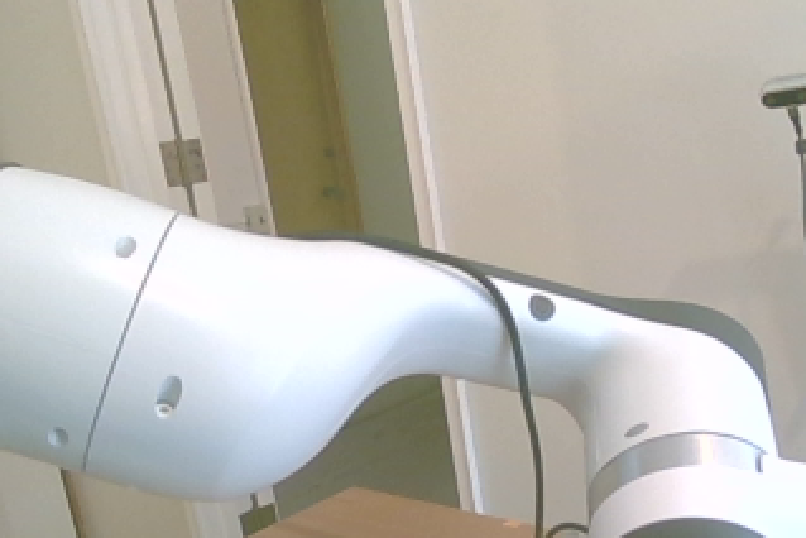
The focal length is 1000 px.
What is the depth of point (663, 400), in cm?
46.8
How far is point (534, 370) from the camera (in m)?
0.502
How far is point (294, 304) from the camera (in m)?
0.373
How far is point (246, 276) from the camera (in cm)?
36.7
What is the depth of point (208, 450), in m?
0.360
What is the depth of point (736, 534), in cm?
41.7
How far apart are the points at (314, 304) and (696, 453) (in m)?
0.178
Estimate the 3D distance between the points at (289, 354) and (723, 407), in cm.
20.7
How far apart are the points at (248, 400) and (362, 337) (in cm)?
5.9
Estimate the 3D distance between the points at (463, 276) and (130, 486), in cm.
17.5
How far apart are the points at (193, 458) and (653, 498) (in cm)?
19.1
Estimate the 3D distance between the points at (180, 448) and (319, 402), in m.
0.053
